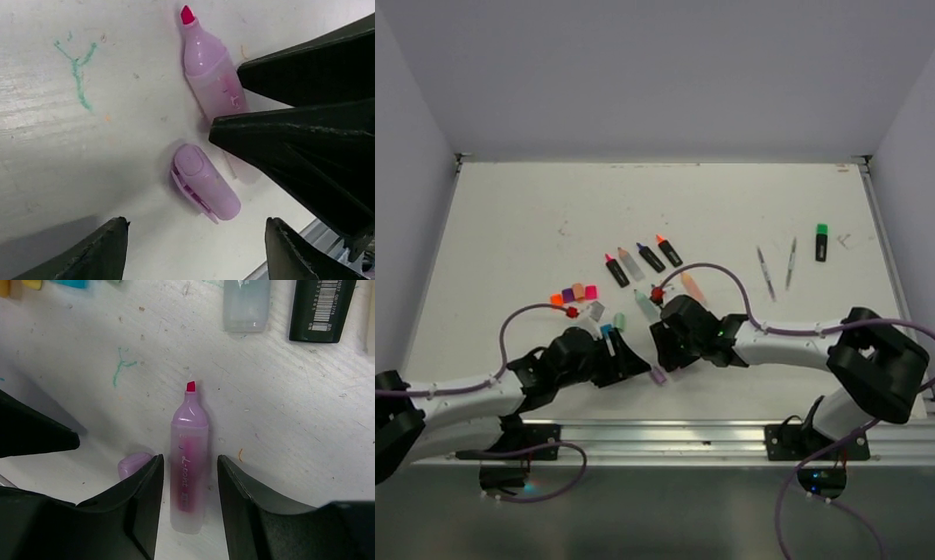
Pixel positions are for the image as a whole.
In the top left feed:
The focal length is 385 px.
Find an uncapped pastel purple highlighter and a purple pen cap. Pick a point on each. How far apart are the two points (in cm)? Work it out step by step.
Uncapped pastel purple highlighter: pixel (212, 72), depth ~ 16.9 cm
Purple pen cap: pixel (205, 182), depth ~ 16.9 cm
Difference across the image ~ 4.9 cm
Depth difference = 16.9 - 16.9 = 0.0 cm
Straight-line distance = sqrt(difference across the image**2 + depth difference**2) = sqrt(4.9**2 + 0.0**2) = 4.9 cm
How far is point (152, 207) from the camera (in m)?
0.176
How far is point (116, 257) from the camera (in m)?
0.131
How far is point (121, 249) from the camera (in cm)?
13.7
